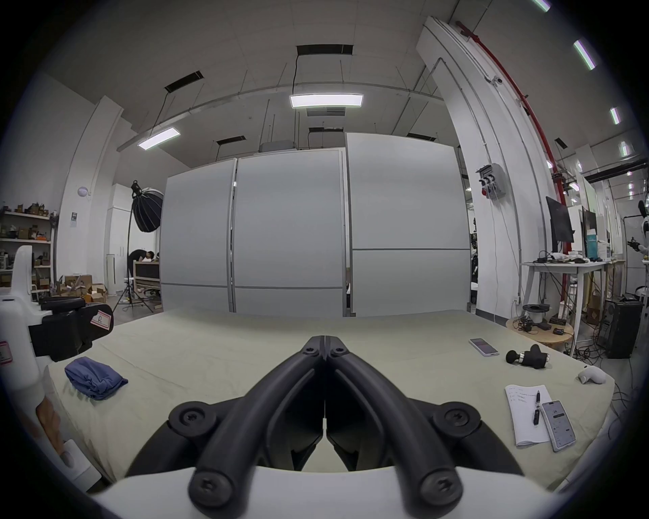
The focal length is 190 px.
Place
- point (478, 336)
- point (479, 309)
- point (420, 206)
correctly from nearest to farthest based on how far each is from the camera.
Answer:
1. point (478, 336)
2. point (420, 206)
3. point (479, 309)

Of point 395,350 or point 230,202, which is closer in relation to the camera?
point 395,350

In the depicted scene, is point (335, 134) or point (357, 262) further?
point (335, 134)

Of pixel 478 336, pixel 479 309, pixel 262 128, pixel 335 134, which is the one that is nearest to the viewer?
pixel 478 336

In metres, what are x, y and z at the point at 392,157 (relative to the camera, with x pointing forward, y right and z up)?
(1.545, 0.633, 0.950)

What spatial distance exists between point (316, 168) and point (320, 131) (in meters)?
6.087

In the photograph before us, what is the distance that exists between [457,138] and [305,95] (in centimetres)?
668.5

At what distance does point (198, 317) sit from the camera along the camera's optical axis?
100.3 centimetres

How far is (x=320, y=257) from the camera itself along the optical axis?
1.565 m

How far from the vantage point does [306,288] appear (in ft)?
5.139

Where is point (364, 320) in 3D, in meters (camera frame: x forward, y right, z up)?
(1.063, 0.230, -0.349)

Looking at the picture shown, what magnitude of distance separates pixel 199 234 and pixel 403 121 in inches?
262.28

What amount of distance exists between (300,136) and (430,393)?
799.3 cm

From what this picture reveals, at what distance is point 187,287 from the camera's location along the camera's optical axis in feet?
5.225

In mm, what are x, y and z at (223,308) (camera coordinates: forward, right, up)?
(1578, -928, -443)

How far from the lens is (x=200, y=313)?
110.0 cm

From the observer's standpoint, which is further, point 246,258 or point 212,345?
point 246,258

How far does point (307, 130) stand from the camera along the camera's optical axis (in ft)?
19.877

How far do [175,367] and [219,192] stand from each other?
5.256 ft

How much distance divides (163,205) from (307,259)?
178.1 cm

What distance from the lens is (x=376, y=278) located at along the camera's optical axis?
1.533 metres

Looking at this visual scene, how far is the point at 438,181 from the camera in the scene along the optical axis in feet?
5.031

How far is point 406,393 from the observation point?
0.396 m
